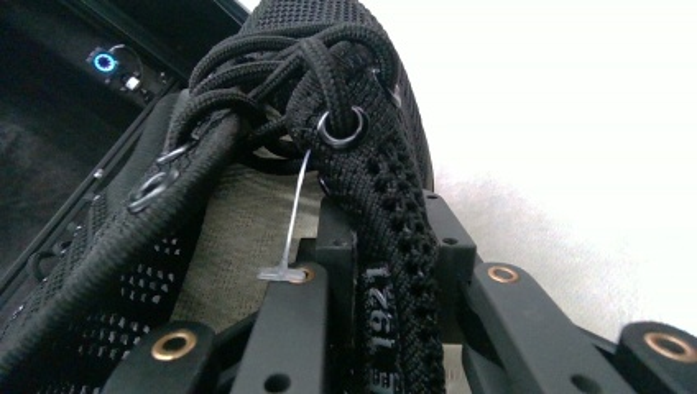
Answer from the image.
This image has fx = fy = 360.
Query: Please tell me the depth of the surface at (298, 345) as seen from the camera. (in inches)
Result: It's roughly 2.2 inches from the lens.
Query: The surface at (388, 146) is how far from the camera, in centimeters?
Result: Approximately 8.4 centimeters.
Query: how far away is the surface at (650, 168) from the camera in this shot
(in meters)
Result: The depth is 0.297 meters.
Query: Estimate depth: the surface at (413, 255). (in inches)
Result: Depth: 3.0 inches.
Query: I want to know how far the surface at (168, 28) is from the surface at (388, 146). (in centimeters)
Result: Around 140.8 centimeters.
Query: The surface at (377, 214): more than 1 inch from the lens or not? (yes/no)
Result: yes
